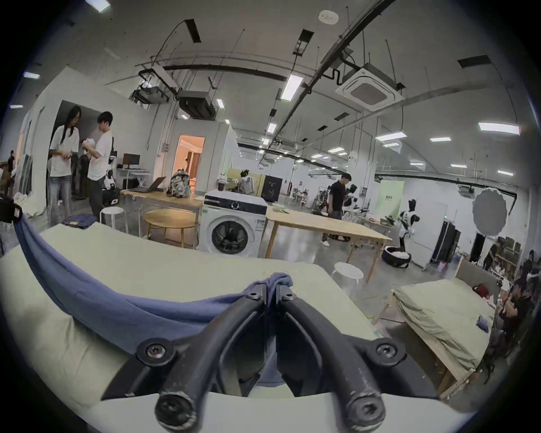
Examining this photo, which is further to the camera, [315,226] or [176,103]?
[176,103]

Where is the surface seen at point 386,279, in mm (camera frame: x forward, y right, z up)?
(2196, 2040, -1113)

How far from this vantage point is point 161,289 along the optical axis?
20.44 inches

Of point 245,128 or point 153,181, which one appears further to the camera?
point 245,128

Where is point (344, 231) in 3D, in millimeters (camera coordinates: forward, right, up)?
(1623, 806, -167)

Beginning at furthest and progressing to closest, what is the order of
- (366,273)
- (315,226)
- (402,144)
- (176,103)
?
(402,144)
(176,103)
(366,273)
(315,226)

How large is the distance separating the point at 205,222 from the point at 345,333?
1.347 m

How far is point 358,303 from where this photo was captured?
156.8 centimetres

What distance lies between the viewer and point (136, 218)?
2355 mm

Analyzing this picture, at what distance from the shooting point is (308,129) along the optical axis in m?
8.398

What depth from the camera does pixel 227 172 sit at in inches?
292.07

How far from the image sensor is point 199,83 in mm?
4894

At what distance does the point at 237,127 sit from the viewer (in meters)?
7.990

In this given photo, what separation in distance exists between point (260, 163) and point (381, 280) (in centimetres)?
748.3

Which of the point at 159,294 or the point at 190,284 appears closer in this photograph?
the point at 159,294

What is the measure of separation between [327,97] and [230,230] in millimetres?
6797

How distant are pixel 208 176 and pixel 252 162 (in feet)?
9.637

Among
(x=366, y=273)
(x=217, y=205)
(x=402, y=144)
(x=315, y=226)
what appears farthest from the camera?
(x=402, y=144)

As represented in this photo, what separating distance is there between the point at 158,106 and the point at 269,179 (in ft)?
20.536

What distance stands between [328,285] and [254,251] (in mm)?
859

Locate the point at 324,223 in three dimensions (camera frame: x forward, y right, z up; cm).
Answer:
(184.5, 64.9, -7.9)

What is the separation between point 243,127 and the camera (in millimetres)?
7998

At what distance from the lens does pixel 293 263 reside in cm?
104.5
